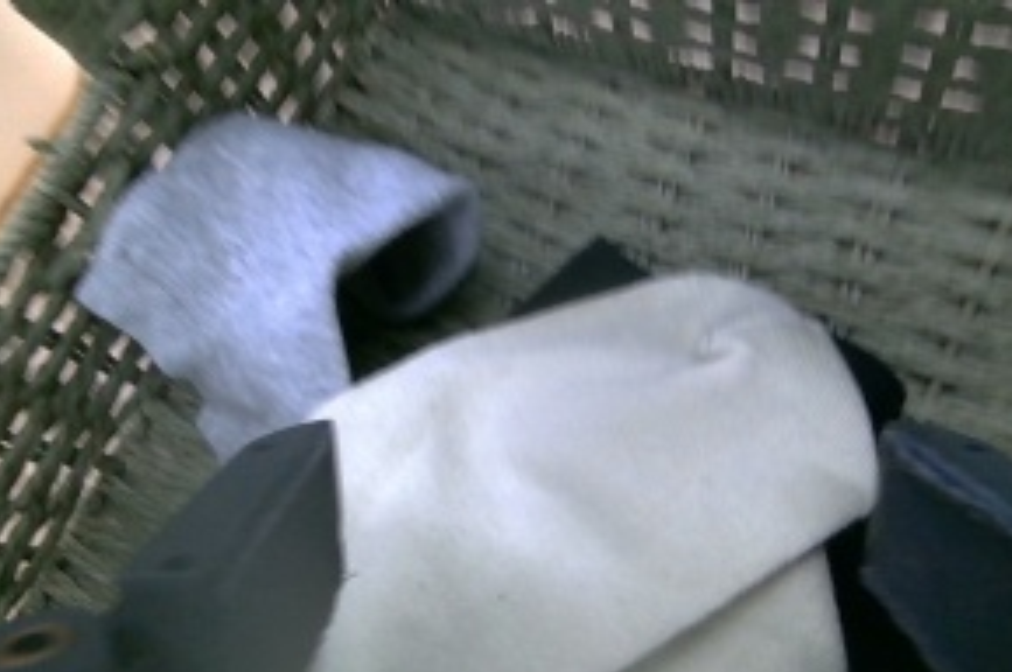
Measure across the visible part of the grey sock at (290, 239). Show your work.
Real size: about 7.4 cm
Edges: (155, 359), (394, 148)
Size in the image = sqrt((394 - 155)^2 + (359 - 148)^2) = 319 px
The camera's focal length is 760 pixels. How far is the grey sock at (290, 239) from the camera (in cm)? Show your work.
Depth = focal length * real size / size in the image = 760 * 7.4 / 319 = 17.6 cm
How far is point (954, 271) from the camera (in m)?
0.178
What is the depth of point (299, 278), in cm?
15.8
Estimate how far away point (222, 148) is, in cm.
18.1
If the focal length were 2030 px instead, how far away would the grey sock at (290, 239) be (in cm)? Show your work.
Depth = focal length * real size / size in the image = 2030 * 7.4 / 319 = 47.1 cm
